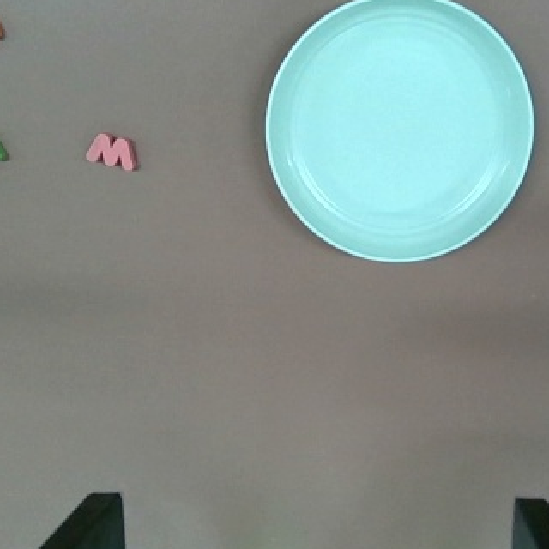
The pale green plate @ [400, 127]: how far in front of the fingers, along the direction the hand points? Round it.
36 centimeters
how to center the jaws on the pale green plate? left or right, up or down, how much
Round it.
Right by 4 centimeters / up by 13 centimeters
